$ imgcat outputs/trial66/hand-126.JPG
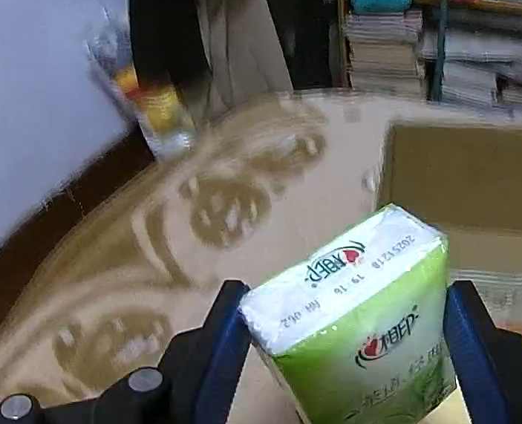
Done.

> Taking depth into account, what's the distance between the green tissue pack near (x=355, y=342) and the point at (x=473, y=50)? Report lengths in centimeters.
Looks like 112.0 cm.
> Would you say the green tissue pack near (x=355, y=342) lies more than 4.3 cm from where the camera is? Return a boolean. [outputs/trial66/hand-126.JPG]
true
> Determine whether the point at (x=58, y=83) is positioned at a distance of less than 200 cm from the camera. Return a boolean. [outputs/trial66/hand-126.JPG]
true
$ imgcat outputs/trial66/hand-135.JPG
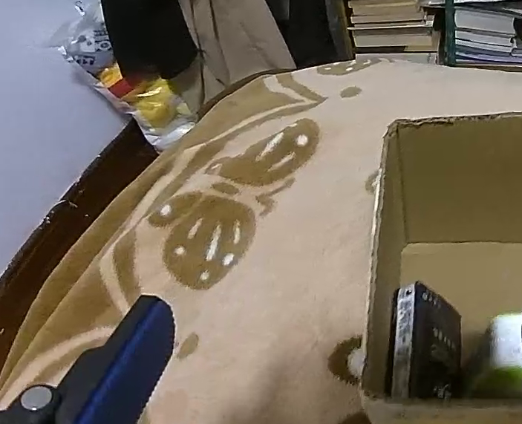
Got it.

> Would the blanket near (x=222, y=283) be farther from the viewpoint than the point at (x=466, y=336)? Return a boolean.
true
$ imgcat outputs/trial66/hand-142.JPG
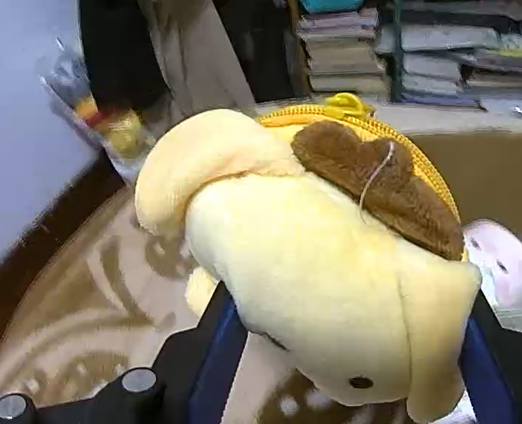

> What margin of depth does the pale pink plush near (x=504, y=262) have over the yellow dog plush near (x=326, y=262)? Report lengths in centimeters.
by 17.7 cm
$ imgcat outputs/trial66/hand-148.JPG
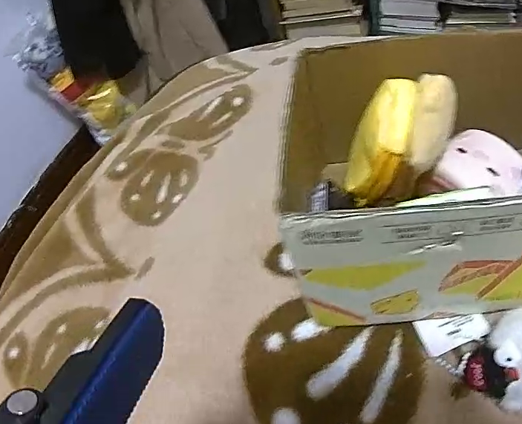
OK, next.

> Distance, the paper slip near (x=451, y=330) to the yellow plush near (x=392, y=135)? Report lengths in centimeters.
Estimated: 12.1 cm.
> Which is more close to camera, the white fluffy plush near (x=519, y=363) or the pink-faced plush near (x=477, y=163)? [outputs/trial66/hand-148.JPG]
The white fluffy plush.
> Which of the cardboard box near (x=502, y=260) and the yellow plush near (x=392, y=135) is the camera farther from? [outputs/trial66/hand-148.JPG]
It's the yellow plush.
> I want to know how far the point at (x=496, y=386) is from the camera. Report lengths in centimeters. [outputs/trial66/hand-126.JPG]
The camera is 7.1 cm from the point at (x=496, y=386).
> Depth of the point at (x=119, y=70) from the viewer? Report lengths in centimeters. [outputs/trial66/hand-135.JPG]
The depth is 100.6 cm.
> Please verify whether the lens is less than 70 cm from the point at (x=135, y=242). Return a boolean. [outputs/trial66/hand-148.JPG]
true
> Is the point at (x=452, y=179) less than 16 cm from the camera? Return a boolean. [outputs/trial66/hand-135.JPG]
false
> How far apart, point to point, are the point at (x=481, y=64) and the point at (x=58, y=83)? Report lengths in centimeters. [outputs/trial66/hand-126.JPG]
It's about 109.4 cm.
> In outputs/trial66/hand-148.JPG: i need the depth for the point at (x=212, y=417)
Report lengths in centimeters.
Looks like 26.0 cm.
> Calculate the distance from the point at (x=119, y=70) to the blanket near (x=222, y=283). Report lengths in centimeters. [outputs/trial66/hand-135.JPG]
About 82.2 cm, straight-line.
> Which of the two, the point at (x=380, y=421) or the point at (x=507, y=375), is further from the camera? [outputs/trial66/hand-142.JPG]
The point at (x=380, y=421), it's more distant.
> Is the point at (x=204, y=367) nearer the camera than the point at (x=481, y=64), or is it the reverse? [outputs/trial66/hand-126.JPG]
The point at (x=204, y=367) is closest.
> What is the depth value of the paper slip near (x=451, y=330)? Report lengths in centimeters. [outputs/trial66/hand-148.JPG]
Approximately 24.8 cm.
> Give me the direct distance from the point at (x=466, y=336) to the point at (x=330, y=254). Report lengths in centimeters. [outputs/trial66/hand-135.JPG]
It's about 11.7 cm.
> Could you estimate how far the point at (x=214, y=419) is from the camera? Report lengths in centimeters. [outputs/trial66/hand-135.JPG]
Maybe 26.6 cm.
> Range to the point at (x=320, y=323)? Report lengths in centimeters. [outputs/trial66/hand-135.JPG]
29.0 cm, roughly.
